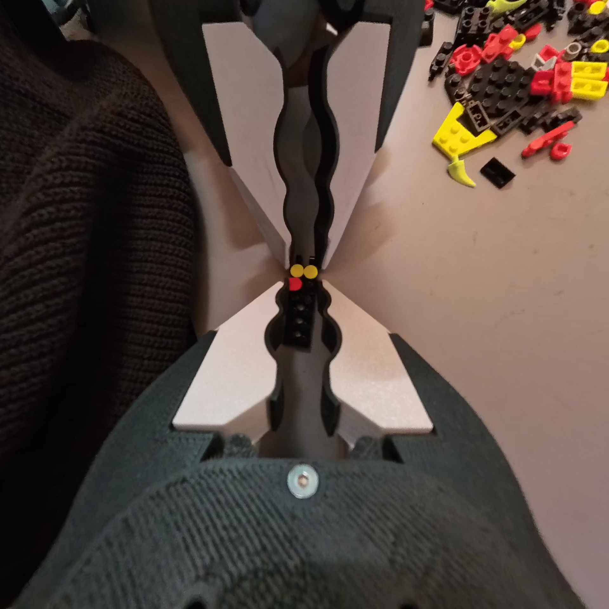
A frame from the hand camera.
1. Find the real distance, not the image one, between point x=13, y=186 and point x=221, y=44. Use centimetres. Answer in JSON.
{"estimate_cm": 11.1}
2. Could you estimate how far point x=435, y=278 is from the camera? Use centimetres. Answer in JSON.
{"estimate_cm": 14.7}
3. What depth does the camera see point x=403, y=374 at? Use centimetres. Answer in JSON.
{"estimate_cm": 7.7}
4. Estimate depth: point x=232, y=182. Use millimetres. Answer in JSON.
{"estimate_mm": 173}
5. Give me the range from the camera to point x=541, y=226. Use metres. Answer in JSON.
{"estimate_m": 0.140}
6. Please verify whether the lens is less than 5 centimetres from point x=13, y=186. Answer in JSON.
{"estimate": false}
